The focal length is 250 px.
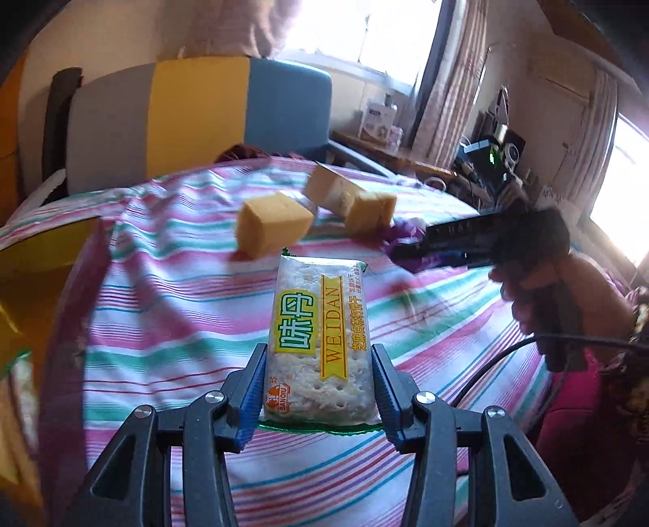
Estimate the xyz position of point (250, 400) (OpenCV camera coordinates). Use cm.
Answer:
(-2.4, 4.1, 7.9)

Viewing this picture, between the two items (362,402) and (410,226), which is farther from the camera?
(410,226)

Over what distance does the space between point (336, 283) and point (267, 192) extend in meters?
0.324

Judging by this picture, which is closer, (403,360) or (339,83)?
(403,360)

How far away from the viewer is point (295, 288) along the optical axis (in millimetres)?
127

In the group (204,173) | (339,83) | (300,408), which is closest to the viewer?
(300,408)

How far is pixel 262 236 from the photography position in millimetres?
236

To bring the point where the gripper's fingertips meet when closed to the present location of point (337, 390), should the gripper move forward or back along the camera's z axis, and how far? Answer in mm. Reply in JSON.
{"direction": "back", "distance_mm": 36}

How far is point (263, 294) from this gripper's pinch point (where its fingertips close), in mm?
105

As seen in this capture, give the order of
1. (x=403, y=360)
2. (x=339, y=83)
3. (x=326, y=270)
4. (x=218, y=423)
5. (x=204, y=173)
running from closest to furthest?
(x=218, y=423) < (x=326, y=270) < (x=403, y=360) < (x=204, y=173) < (x=339, y=83)

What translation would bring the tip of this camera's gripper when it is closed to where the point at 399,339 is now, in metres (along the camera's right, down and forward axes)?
(0.073, 0.016, 0.083)

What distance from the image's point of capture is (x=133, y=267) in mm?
201

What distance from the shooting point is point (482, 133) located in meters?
1.689

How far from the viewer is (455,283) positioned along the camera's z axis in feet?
1.013

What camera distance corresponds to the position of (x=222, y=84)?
2.139 feet

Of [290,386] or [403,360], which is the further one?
[403,360]

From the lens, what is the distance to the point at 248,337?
0.591 feet

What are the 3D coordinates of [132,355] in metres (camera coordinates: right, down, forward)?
(-0.142, 0.055, 0.145)

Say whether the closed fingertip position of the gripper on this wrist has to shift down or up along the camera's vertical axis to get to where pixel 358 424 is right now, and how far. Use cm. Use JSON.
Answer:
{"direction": "down", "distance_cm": 2.2}

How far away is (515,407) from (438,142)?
169.1cm

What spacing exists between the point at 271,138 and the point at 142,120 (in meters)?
0.520

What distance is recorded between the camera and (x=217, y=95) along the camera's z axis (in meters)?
0.666

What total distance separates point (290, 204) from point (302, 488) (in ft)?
0.873

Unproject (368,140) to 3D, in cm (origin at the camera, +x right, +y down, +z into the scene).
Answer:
(26.0, -75.1, 114.8)

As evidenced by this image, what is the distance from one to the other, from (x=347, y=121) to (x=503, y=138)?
5.734 feet

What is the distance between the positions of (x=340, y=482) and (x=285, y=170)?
518 millimetres

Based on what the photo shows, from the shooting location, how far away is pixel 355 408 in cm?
9.0
